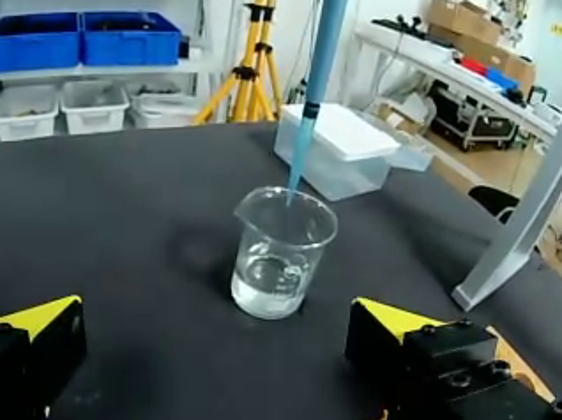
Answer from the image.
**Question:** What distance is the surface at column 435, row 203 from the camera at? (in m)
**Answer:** 0.479 m

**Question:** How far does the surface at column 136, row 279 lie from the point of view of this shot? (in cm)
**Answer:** 27.6 cm

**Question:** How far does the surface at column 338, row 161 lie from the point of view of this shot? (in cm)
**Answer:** 40.6 cm

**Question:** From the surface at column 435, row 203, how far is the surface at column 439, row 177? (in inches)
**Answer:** 3.5 in

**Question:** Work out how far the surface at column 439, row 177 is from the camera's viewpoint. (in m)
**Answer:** 0.549 m

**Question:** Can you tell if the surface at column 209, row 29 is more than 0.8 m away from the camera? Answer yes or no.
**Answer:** yes

